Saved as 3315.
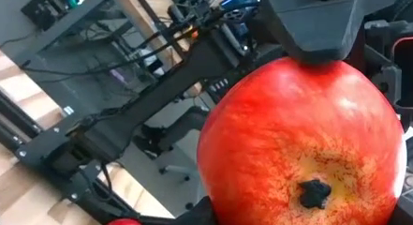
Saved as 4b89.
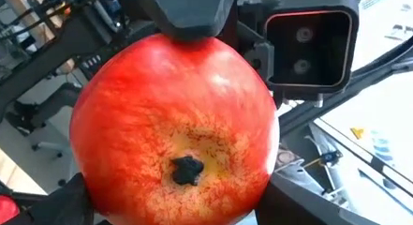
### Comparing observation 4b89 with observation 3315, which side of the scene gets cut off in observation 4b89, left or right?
left

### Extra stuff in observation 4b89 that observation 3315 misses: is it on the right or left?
right

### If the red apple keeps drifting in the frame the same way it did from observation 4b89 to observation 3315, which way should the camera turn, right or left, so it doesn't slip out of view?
right

